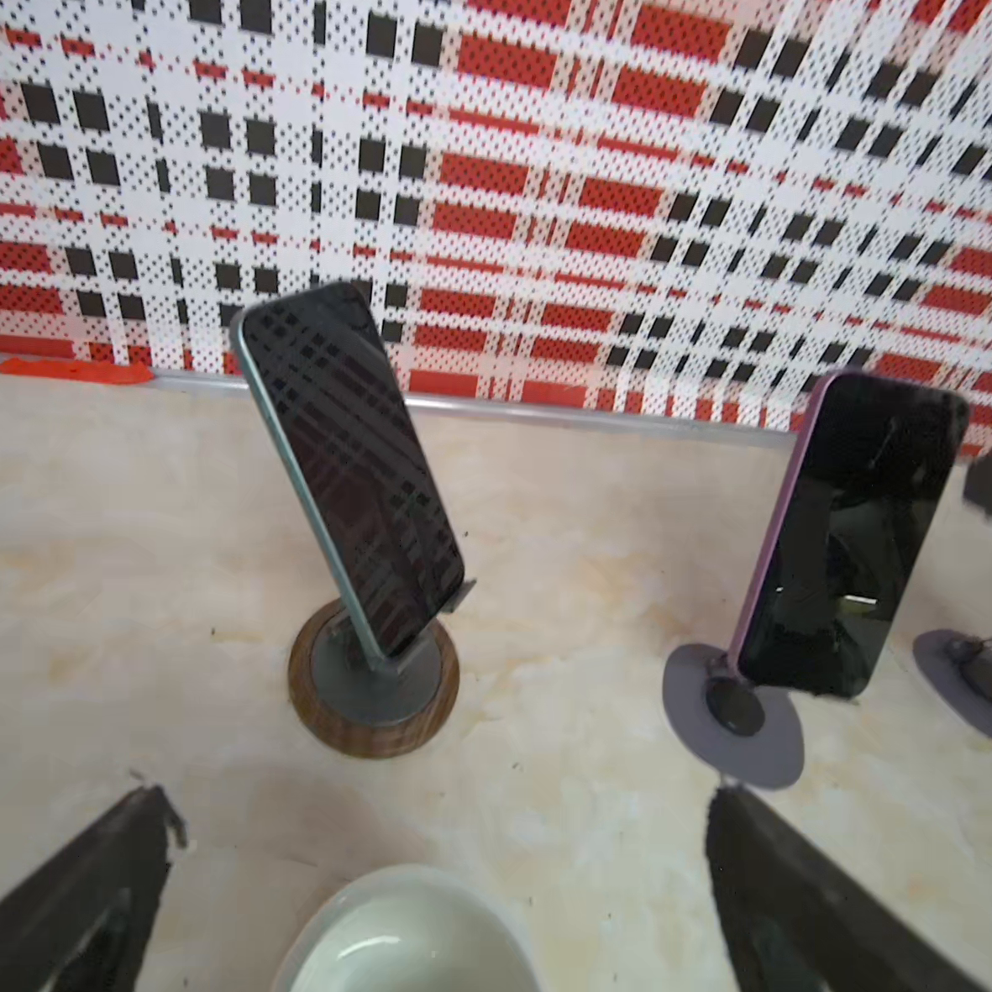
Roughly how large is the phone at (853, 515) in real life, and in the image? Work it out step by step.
Physical size ≈ 14.8 cm
Endpoints: (796, 689), (899, 381)
Size in pixels = √((899 − 796)² + (689 − 381)²) = 325 px
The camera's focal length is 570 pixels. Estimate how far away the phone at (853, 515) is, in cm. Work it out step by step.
Distance = focal length × physical size / size in pixels = 570 × 14.8 / 325 = 26.0 cm
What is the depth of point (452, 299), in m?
0.505
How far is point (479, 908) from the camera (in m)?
0.168
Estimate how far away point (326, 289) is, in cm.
23.3
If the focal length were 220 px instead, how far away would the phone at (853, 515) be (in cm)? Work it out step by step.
Distance = focal length × physical size / size in pixels = 220 × 14.8 / 325 = 10.0 cm
